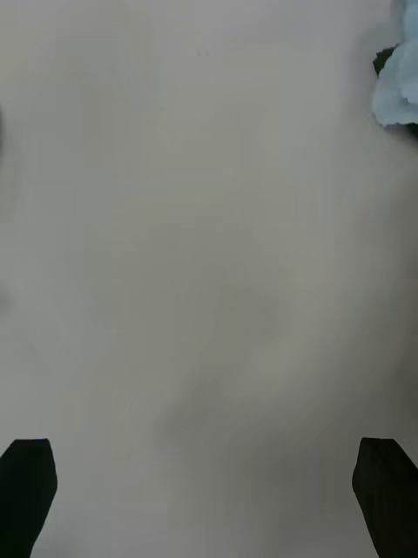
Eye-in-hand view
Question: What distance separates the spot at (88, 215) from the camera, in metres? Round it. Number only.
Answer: 0.18

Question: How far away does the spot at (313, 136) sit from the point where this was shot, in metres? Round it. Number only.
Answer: 0.17

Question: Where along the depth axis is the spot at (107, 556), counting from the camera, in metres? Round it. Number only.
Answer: 0.17

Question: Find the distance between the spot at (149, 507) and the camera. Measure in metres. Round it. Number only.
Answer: 0.17

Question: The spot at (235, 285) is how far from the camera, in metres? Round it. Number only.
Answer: 0.17

